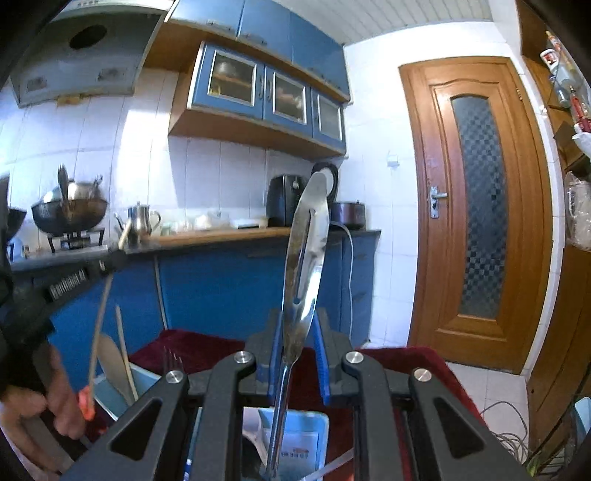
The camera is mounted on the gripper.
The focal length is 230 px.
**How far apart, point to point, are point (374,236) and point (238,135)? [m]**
1.00 m.

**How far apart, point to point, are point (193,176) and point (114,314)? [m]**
0.82 m.

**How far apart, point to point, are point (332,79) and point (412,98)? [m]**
0.54 m.

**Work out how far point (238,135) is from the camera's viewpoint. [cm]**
106 cm.

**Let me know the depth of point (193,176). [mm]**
1021 mm.

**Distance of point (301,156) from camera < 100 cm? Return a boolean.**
False

